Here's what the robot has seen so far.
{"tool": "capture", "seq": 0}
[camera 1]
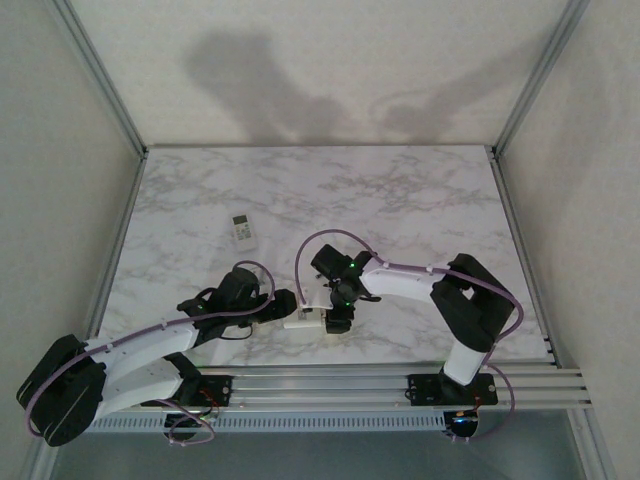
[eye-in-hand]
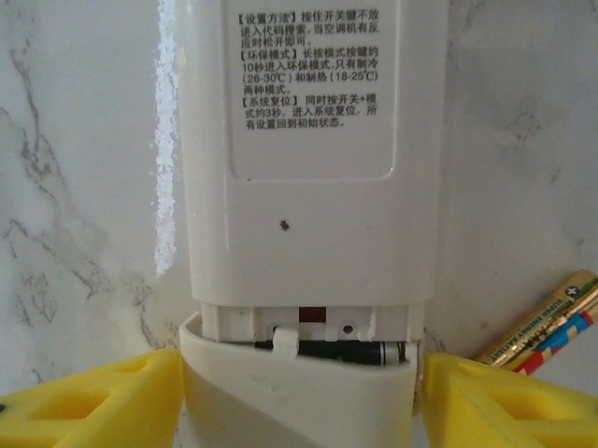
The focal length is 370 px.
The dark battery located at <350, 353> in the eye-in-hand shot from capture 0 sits eight centimetres from the camera.
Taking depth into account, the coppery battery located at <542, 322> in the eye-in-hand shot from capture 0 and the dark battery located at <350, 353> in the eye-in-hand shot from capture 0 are five centimetres apart.
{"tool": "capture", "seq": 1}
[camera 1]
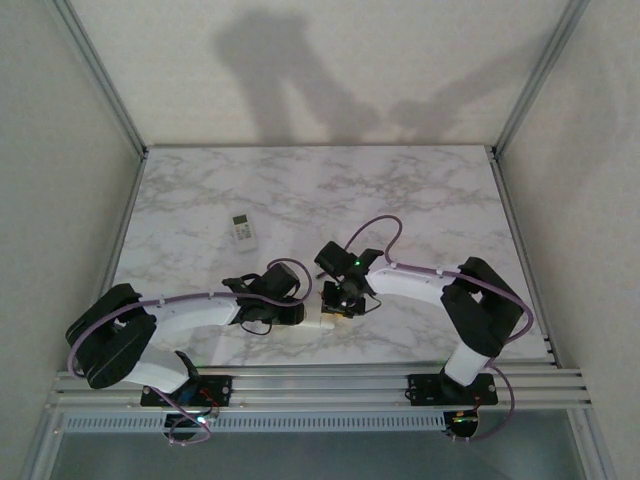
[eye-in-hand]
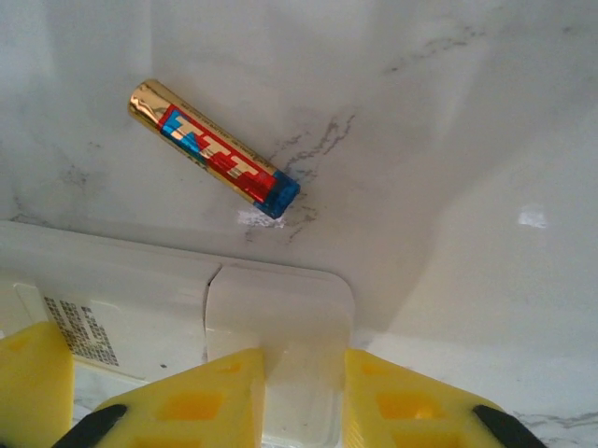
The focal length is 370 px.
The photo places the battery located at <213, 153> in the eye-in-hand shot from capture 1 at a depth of eight centimetres.
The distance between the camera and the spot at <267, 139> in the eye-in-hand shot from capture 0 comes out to seven centimetres.
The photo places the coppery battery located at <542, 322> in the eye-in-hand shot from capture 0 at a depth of nine centimetres.
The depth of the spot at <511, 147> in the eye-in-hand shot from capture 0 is nine centimetres.
